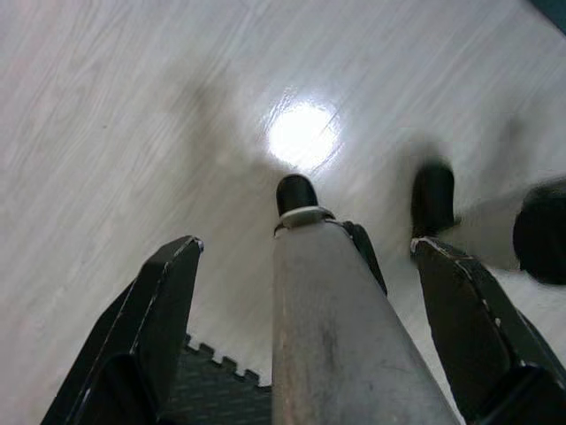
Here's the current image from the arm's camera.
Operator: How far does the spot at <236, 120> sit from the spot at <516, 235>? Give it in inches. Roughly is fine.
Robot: approximately 17 in
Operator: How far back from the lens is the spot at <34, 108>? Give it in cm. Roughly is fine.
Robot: approximately 57 cm
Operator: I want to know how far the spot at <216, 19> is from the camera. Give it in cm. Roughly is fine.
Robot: approximately 55 cm
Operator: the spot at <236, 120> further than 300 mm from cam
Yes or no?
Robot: yes
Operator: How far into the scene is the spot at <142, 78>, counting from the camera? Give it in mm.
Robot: approximately 566 mm
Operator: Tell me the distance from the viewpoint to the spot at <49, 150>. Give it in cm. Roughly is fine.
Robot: approximately 58 cm
